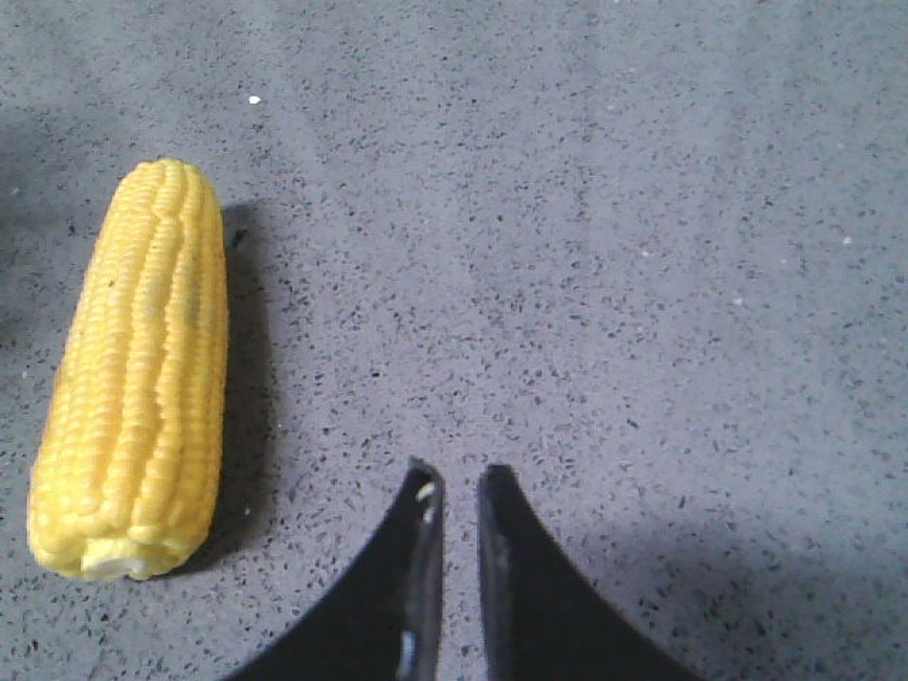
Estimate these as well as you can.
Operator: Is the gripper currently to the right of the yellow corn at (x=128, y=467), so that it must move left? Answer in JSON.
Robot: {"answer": true}
